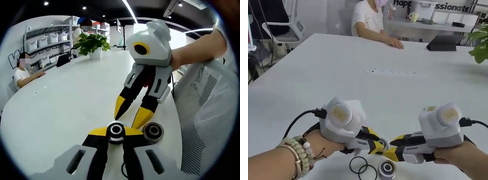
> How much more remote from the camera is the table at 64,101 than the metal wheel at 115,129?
8.5 centimeters.
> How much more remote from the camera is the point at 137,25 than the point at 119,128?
385.5 centimeters.
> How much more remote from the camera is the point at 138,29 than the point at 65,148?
403.5 centimeters.
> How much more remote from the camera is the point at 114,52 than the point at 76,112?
110.3 centimeters.
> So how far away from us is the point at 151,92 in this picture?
12.2 centimeters.
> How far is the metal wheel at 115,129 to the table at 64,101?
19.1 centimeters.
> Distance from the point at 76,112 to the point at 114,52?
133.1 centimeters.
